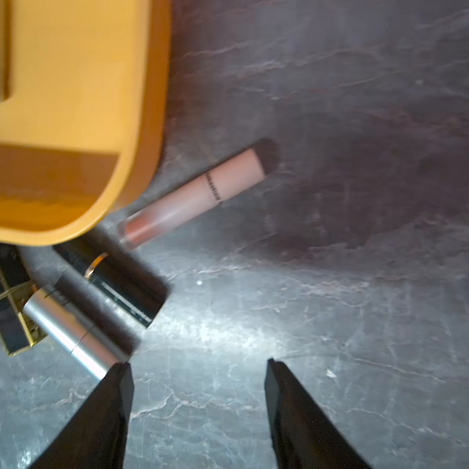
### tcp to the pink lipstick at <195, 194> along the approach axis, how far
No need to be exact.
about 8cm

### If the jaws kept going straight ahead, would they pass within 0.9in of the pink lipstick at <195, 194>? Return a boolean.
false

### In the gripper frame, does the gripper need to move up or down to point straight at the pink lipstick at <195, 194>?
up

